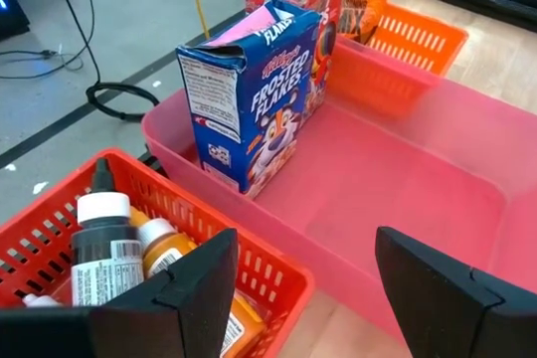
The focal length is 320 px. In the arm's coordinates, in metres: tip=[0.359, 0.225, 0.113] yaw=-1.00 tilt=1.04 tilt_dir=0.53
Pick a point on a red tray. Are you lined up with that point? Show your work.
Red tray: pixel (44, 260)
Going straight down, the gripper lands at: (284, 307)
Error right in the image ≈ -0.142 m
Error up in the image ≈ 0.029 m
Image right, in the arm's axes = (cos(yaw), sin(yaw)) = (cos(-1.00), sin(-1.00)) = (0.540, -0.841)
Image up, in the arm's axes = (-sin(yaw), cos(yaw)) = (0.841, 0.540)
Move = error right · image right + error up · image up = -0.142 · (0.540, -0.841) + 0.029 · (0.841, 0.540) = (-0.052, 0.135) m
New position = tip + move = (0.359, 0.225) + (-0.052, 0.135) = (0.307, 0.360) m
Length of the move = √((-0.052)² + 0.135²) = 0.145 m
Lined up (within 0.02 m)? 0.145 ≥ 0.02, so no
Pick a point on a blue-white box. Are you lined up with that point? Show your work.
Blue-white box: pixel (253, 94)
Going straight down, the gripper lands at: (284, 307)
Error right in the image ≈ -0.022 m
Error up in the image ≈ 0.089 m
Image right, in the arm's axes = (cos(yaw), sin(yaw)) = (cos(-1.00), sin(-1.00)) = (0.540, -0.841)
Image up, in the arm's axes = (-sin(yaw), cos(yaw)) = (0.841, 0.540)
Move = error right · image right + error up · image up = -0.022 · (0.540, -0.841) + 0.089 · (0.841, 0.540) = (0.063, 0.067) m
New position = tip + move = (0.359, 0.225) + (0.063, 0.067) = (0.422, 0.292) m
Length of the move = √(0.063² + 0.067²) = 0.092 m
Lined up (within 0.02 m)? 0.092 ≥ 0.02, so no
